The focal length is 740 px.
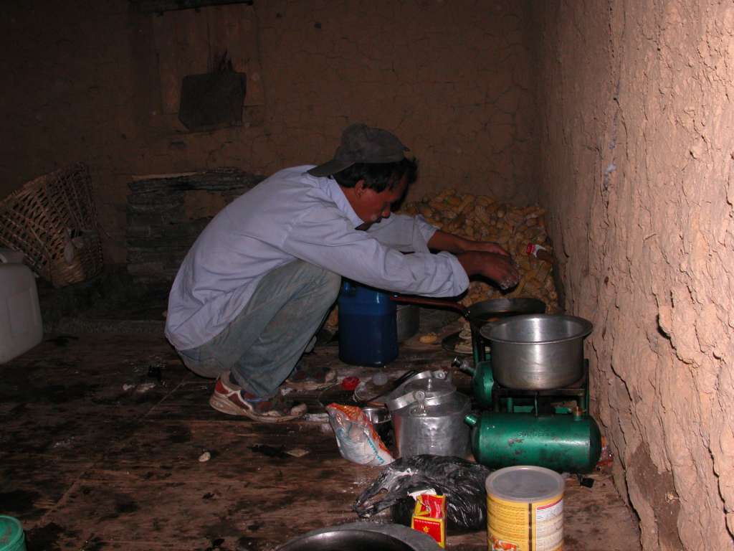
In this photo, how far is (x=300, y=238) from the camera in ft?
10.2

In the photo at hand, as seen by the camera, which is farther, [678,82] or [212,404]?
[212,404]

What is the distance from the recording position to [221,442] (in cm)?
315

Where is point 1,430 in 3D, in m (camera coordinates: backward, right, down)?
(-3.35, -1.66, 0.70)

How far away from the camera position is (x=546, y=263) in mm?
4426

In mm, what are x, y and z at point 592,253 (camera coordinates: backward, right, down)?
(-3035, 927, -90)

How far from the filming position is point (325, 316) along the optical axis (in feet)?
11.5

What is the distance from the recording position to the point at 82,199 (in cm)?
559

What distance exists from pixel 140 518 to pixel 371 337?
1.64 m

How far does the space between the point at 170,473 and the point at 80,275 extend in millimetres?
2902

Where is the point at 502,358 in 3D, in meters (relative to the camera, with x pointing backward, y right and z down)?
(-2.69, 0.49, 0.30)

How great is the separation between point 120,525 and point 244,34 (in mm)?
3956

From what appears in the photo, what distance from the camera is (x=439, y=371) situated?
303 cm

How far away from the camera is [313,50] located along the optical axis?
213 inches

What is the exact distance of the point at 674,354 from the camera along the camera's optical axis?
6.28 feet

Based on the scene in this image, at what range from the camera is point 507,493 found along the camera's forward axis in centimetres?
204

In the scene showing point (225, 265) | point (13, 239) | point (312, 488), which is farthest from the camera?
point (13, 239)

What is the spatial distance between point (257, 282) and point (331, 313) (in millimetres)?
1380

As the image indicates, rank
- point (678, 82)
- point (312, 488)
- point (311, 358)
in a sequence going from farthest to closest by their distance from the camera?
point (311, 358)
point (312, 488)
point (678, 82)

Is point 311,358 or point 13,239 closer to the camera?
point 311,358

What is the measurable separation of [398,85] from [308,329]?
2.57 m

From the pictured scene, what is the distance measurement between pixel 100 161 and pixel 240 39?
58.4 inches

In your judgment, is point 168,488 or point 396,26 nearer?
point 168,488
